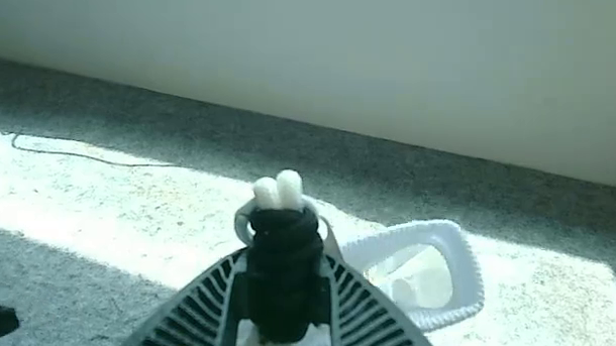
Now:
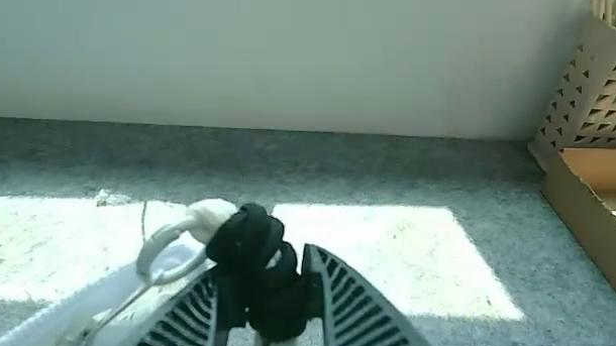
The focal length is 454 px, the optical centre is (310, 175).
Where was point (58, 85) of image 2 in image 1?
[239, 77]
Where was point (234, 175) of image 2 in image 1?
[382, 185]
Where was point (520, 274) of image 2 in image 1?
out of view
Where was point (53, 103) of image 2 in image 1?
[232, 92]
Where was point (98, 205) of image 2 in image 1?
hidden
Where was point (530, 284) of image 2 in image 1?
out of view
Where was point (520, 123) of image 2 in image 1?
out of view
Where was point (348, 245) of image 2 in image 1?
[491, 280]
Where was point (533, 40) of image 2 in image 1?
out of view
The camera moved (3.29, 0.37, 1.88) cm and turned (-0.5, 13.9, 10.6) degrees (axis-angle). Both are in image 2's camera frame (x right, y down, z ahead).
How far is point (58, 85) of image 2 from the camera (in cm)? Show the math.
Match in image 1: (239, 77)
Lens distortion: small
Corrected for the turn = (239, 77) rotated by (0.5, -13.9, -10.6) degrees = (100, 92)
Parallax in x = 100 - 58 = 42 px
Pixels from centre = 100 - 310 = -210 px
Depth = (focal length * move right - pixels from centre * move ahead) / parallax = (454 * 3.29 - (-210) * 1.88) / 42 = (1493.66 - (-394.8)) / 42 = 1888.46 / 42 = 45.0 cm
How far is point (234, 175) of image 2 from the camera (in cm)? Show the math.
Match in image 1: (382, 185)
Lens distortion: small
Corrected for the turn = (382, 185) rotated by (0.5, -13.9, -10.6) degrees = (272, 178)
Parallax in x = 272 - 234 = 38 px
Pixels from centre = 272 - 310 = -38 px
Depth = (focal length * move right - pixels from centre * move ahead) / parallax = (454 * 3.29 - (-38) * 1.88) / 38 = (1493.66 - (-71.44)) / 38 = 1565.1 / 38 = 41.2 cm
